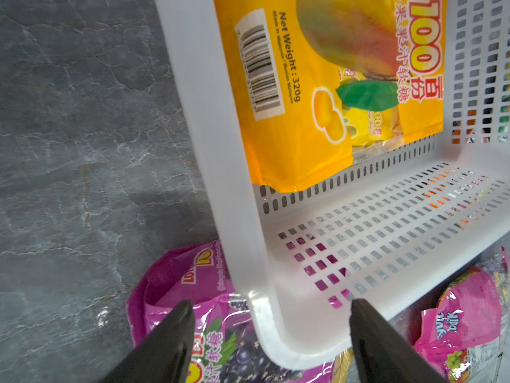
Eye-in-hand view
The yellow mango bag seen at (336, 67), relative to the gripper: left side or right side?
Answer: right
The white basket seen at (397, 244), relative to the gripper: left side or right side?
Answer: right
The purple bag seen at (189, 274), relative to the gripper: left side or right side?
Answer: left
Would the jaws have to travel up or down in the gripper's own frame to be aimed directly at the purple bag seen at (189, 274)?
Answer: down
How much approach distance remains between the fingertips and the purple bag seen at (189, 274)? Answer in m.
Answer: 0.043
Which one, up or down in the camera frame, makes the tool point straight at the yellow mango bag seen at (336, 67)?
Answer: up
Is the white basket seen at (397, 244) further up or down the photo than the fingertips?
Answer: up
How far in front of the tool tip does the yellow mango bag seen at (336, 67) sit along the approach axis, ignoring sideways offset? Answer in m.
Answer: 0.101
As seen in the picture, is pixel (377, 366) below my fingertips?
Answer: yes
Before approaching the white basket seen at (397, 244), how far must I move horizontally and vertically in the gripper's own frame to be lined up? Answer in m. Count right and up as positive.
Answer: (0.105, -0.029)
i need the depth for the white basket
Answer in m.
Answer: 0.175
